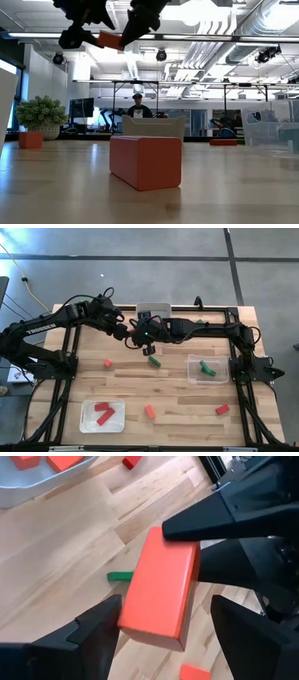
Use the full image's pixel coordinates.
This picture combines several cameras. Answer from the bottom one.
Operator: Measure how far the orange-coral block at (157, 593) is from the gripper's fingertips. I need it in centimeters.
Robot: About 1.6 cm.
